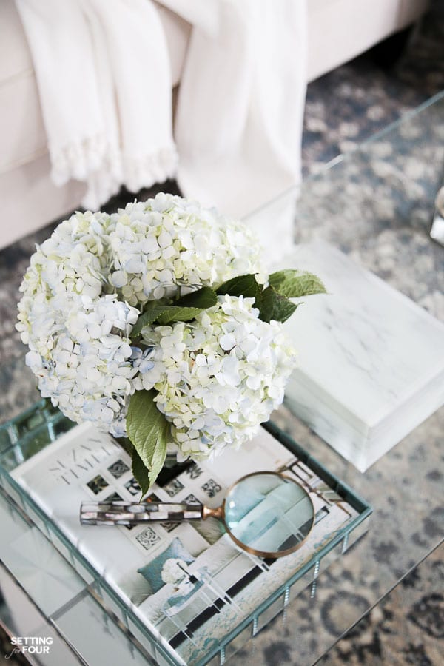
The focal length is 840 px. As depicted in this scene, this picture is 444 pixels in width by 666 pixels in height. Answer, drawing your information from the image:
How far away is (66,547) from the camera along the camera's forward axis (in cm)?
94

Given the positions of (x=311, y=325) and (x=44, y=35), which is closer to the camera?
(x=311, y=325)

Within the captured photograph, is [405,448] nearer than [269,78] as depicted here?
Yes

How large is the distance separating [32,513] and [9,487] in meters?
0.06

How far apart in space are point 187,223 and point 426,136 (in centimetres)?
77

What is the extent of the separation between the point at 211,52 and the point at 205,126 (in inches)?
6.7

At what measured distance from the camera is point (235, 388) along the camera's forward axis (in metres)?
0.76

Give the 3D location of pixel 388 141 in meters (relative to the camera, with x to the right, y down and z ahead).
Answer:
(0.28, -0.32, 1.41)

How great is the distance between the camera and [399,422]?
1059 millimetres

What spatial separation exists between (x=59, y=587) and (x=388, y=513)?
39 centimetres

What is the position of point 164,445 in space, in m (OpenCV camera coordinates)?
(-0.05, 0.11, 0.80)

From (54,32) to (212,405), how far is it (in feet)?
2.83

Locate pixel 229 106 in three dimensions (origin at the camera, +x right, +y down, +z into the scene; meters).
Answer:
(0.02, -0.44, 1.64)

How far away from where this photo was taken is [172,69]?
1600 mm

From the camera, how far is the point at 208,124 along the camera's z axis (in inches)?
66.0

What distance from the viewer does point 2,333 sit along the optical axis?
60.7 inches

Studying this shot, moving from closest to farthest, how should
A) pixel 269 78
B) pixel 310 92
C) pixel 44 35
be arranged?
pixel 44 35 < pixel 269 78 < pixel 310 92

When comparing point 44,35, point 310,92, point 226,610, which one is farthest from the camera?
point 310,92

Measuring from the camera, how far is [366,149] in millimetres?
1396

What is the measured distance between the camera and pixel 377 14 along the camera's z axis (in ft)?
6.18

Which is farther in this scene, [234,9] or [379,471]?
[234,9]

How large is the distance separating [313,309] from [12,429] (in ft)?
1.38

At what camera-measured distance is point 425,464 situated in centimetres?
104
